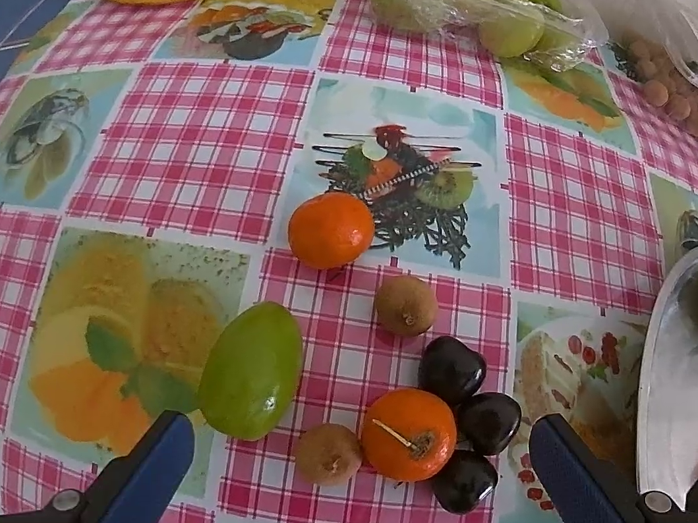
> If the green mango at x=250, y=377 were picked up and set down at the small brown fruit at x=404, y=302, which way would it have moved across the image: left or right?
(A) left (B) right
(B) right
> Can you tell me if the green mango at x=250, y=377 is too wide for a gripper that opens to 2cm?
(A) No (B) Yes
(B) Yes
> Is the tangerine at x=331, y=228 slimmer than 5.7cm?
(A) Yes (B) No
(A) Yes
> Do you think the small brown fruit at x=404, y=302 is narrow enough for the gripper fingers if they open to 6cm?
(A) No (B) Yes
(B) Yes
